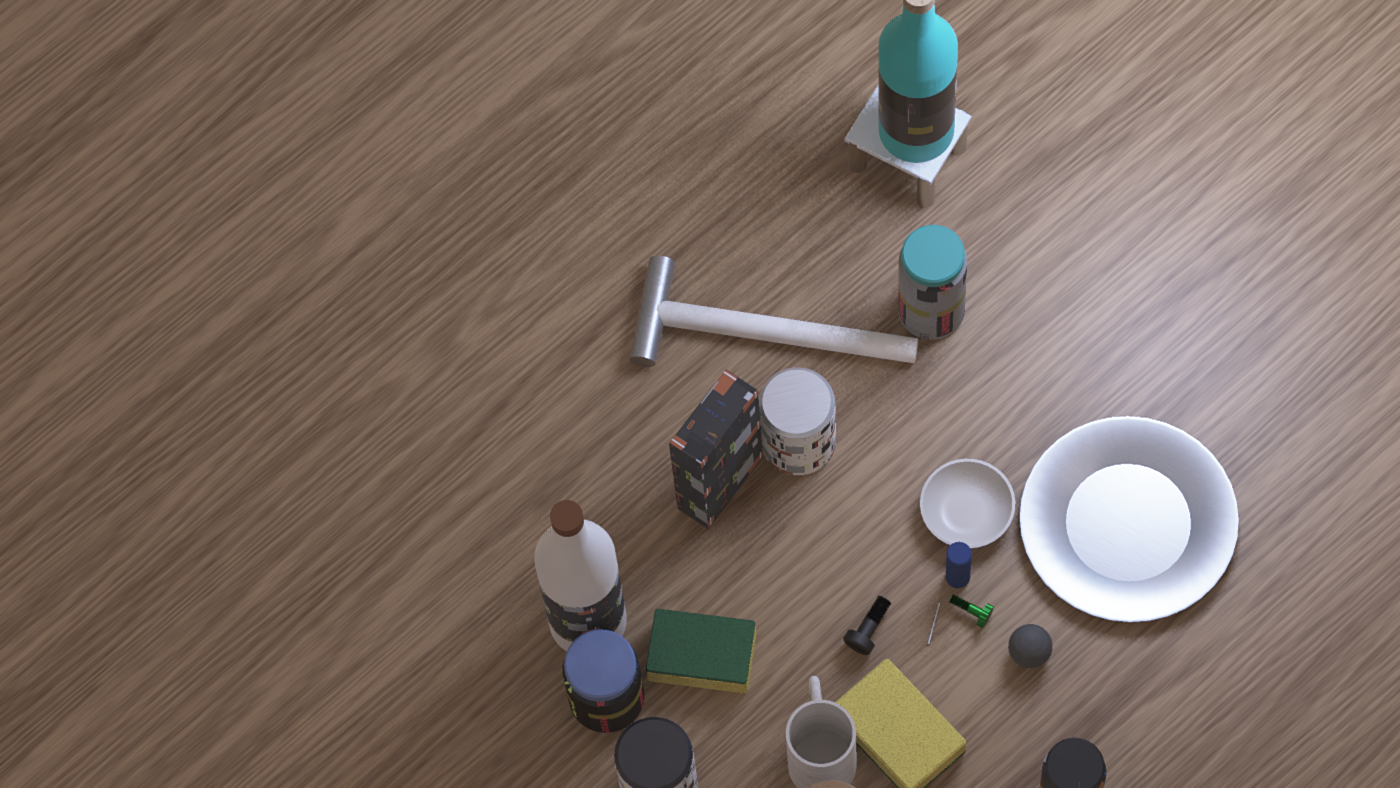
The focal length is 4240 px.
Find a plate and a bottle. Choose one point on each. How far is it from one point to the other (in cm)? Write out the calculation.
Plate: at (1129, 519), depth ~ 413.8 cm
Bottle: at (578, 576), depth ~ 392.2 cm
Gap across the image ~ 53.4 cm
Depth gap = 413.8 - 392.2 = 21.6 cm
Straight-line distance = sqrt(gap across the image**2 + depth gap**2) = sqrt(53.4**2 + 21.6**2) = 57.6 cm
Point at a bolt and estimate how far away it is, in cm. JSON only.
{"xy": [973, 609], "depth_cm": 409.8}
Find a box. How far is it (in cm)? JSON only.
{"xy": [716, 449], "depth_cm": 400.4}
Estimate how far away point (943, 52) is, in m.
4.031
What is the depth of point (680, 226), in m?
4.276
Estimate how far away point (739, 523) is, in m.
4.157
